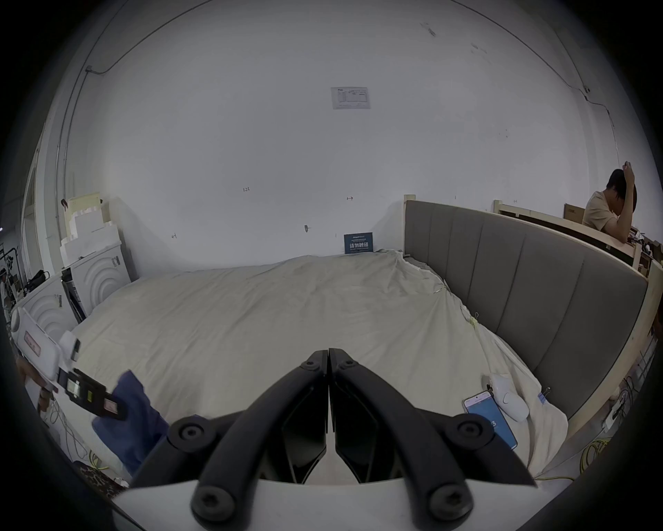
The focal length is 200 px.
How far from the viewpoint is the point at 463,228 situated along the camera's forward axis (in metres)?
0.53

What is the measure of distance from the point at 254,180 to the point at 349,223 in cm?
62.9

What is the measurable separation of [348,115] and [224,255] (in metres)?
1.17

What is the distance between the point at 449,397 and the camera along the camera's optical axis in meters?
0.28

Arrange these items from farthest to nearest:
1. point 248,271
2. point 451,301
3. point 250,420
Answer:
1. point 248,271
2. point 451,301
3. point 250,420

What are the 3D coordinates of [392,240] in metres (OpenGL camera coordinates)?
(0.387, 0.160, -1.204)

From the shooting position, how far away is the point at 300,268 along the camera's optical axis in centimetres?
99.8

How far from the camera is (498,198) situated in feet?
3.65

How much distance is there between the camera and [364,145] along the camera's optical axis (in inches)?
39.15

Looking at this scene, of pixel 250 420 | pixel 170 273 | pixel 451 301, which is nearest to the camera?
pixel 250 420

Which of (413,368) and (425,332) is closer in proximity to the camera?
(413,368)

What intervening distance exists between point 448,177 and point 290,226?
108.3 cm

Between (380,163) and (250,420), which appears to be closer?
(250,420)

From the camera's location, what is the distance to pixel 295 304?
669mm

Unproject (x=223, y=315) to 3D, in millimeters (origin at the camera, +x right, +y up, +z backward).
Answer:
(-389, -178, -625)

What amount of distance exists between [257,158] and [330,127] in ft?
1.52

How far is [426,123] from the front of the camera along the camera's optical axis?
936mm

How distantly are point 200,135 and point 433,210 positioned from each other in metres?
1.41

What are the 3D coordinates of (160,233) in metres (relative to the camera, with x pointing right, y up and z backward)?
(-1.282, 0.245, -1.084)

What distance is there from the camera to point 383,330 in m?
0.50

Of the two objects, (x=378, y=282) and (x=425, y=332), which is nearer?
(x=425, y=332)

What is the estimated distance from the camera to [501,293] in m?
0.37

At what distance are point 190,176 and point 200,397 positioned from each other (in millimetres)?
1270
